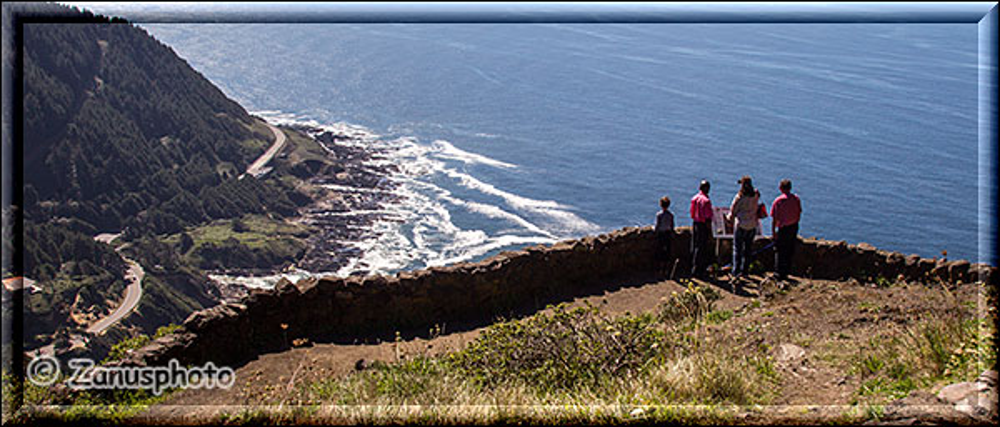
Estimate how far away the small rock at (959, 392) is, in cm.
590.2
